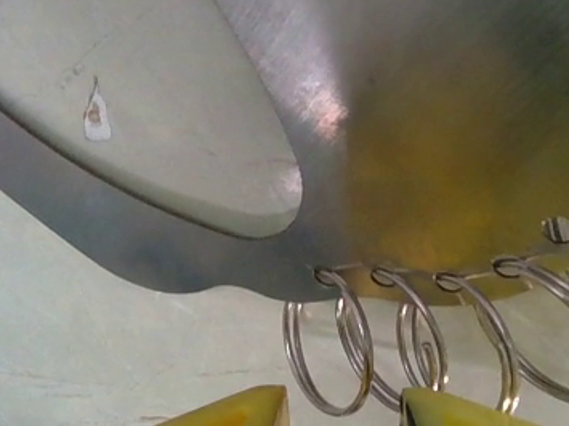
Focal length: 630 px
Taking point <303, 176> as the reference, point <223, 375> is farther away by 3.1 cm.
In camera coordinates, point <2, 380> has a depth of 16.0 cm.
The z-distance from the camera to point <494, 404> is 10.4 cm.
